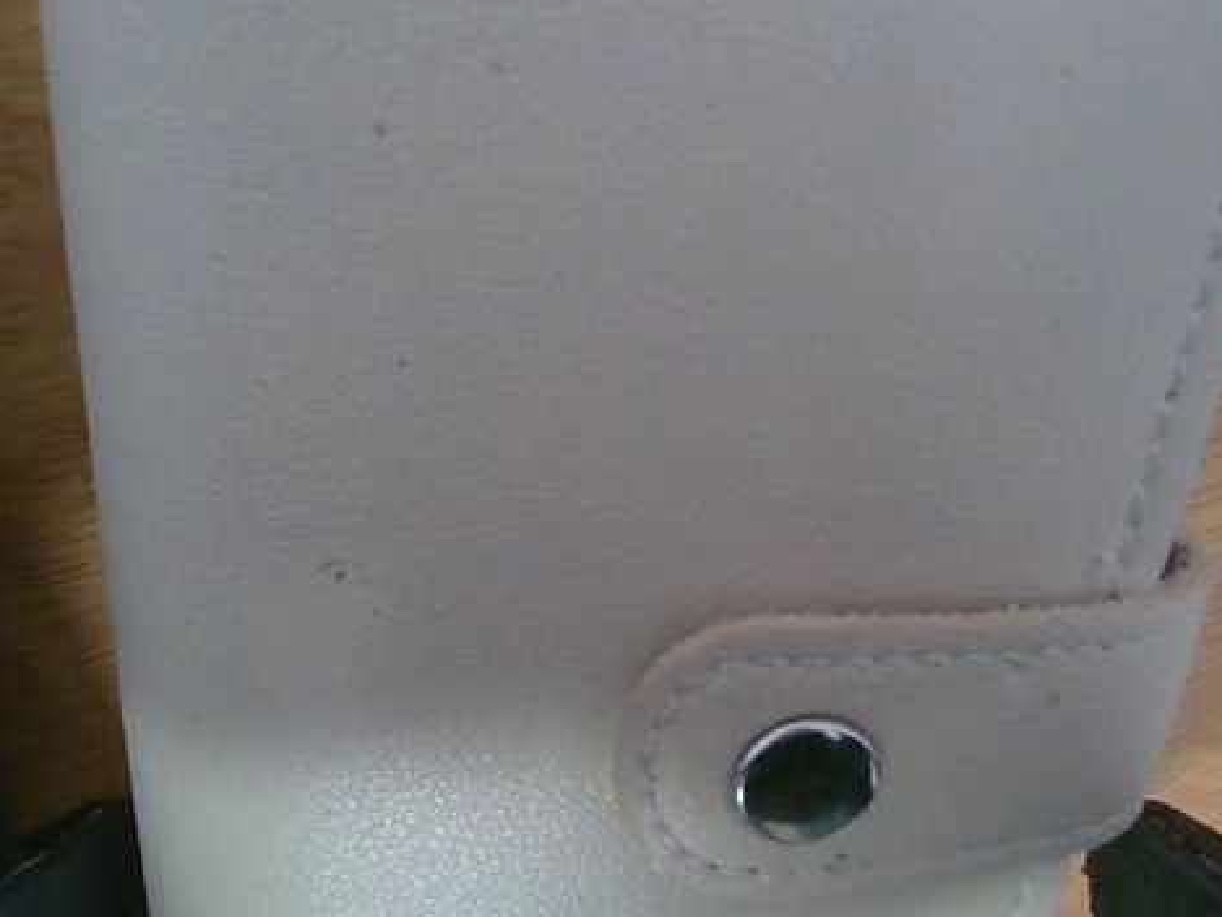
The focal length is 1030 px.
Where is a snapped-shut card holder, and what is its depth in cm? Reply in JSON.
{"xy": [571, 345], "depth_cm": 5.6}
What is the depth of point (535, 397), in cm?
5.7
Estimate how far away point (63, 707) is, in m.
0.089
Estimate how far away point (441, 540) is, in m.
0.060
